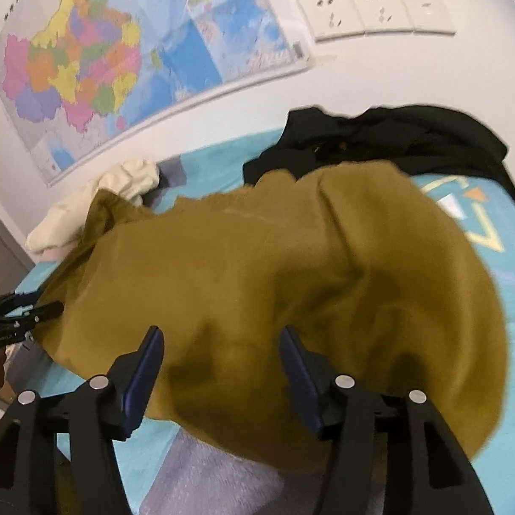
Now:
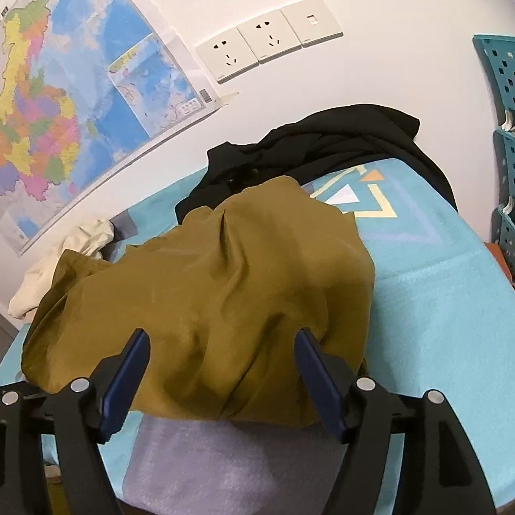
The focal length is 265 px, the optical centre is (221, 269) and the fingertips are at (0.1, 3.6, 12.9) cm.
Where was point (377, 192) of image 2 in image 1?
[481, 215]
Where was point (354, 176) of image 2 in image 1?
[456, 188]
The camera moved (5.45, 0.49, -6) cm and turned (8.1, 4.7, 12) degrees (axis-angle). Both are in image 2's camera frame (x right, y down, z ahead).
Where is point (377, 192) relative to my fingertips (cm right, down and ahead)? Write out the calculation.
In image 1: (481, 215)
Lens distortion: too large to triangulate
Estimated depth ≈ 23.9 cm
Right of the camera ≈ 16.7 cm
Down from the camera ≈ -8.2 cm
Offset = (right, down, depth) − fingertips = (16.7, -8.2, 23.9) − (0.1, 3.6, 12.9) = (16.6, -11.8, 11.0) cm
Between the fingers? no
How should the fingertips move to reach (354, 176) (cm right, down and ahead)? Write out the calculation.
In image 1: (456, 188)
Lens distortion: too large to triangulate
Estimated depth ≈ 28.2 cm
Right of the camera ≈ 16.4 cm
Down from the camera ≈ -11.5 cm
Offset = (right, down, depth) − fingertips = (16.4, -11.5, 28.2) − (0.1, 3.6, 12.9) = (16.3, -15.1, 15.3) cm
Between the fingers? no
